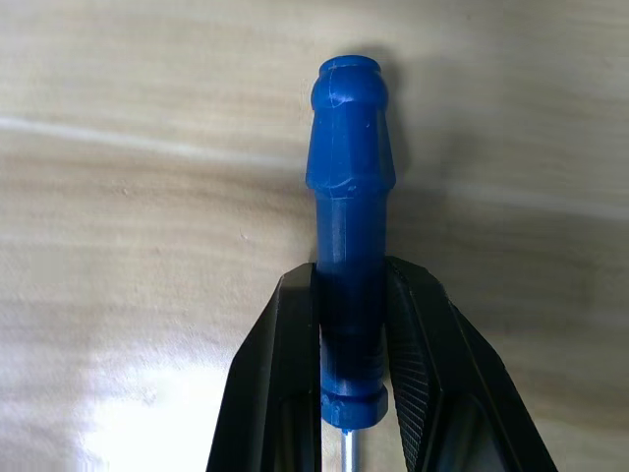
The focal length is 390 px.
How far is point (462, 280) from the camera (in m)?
0.105
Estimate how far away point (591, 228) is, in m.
0.104
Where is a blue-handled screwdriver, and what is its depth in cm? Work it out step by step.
Pixel: (351, 295)
Edges: (350, 56), (350, 429)
Size in pixels = 429 - 56 = 373 px
Real size ≈ 8.8 cm
Depth = focal length * real size / size in pixels = 390 * 8.8 / 373 = 9.2 cm
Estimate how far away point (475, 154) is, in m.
0.105
